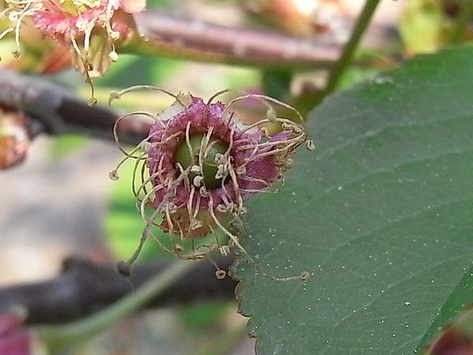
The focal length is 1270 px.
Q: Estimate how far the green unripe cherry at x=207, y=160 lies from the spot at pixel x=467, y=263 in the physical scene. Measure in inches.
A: 0.7
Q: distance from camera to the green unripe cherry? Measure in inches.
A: 3.4
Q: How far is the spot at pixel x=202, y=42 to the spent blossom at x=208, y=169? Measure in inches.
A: 1.6
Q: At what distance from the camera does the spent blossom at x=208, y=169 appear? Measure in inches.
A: 3.4
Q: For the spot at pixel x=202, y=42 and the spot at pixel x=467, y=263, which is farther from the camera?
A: spot at pixel x=202, y=42
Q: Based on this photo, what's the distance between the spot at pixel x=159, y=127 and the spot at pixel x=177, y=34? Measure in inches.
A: 1.7
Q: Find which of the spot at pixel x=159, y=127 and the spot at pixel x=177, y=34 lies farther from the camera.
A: spot at pixel x=177, y=34
